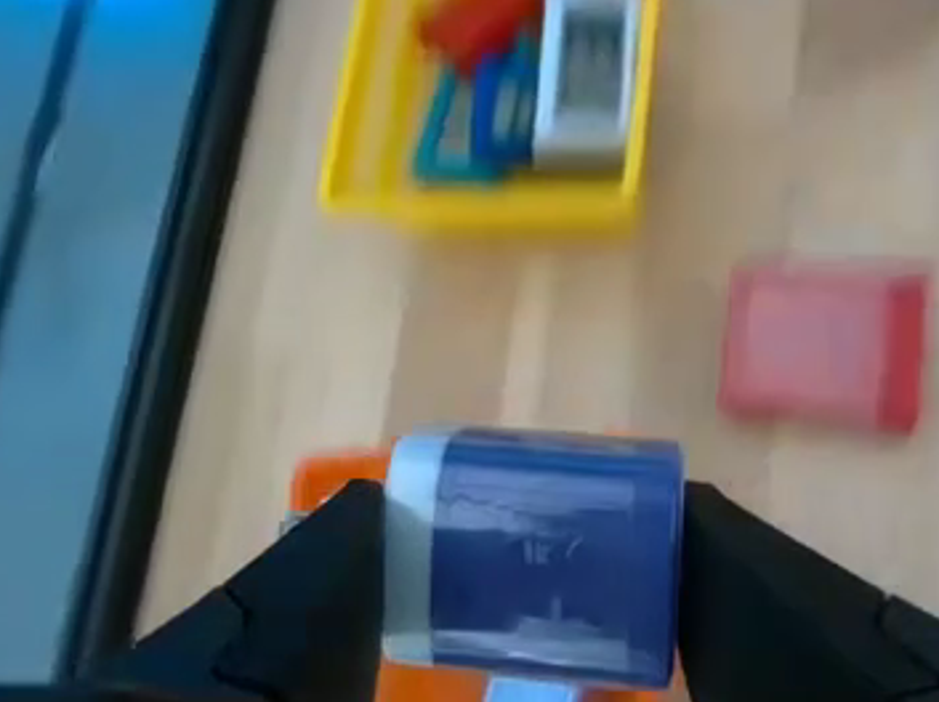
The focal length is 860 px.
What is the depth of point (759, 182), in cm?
30.0
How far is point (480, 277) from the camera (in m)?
0.33
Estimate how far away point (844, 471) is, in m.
0.27
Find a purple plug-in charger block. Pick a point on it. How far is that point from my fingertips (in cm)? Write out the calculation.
Where the fingertips would meet: pixel (521, 521), depth: about 11.0 cm
Purple plug-in charger block: pixel (530, 511), depth: about 9.9 cm
Forward = object depth - fingertip depth = 9.9 - 11.0 = -1.1 cm
Right of the fingertips: about 0.0 cm
Down from the fingertips: about -0.3 cm
Straight-line distance = sqrt(forward^2 + right^2 + down^2) = sqrt((-1.1)^2 + 0.0^2 + (-0.3)^2) = 1.1 cm
